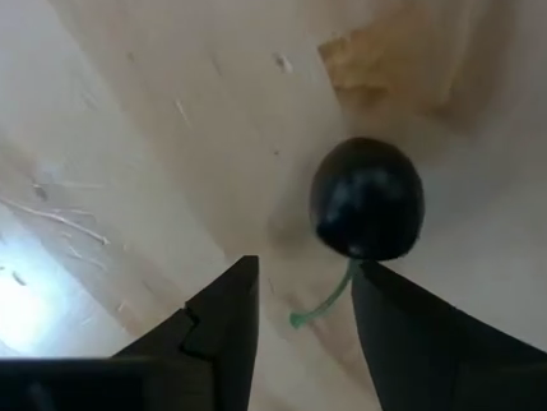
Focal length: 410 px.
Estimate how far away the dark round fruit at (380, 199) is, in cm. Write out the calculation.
True span ≈ 3.1 cm
Endpoints: (309, 199), (423, 199)
Span in the image = 423 - 309 = 114 px
Distance = focal length * true span / span in the image = 410 * 3.1 / 114 = 11.1 cm
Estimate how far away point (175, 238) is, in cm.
13.6
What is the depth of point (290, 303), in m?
0.154
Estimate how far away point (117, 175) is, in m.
0.123
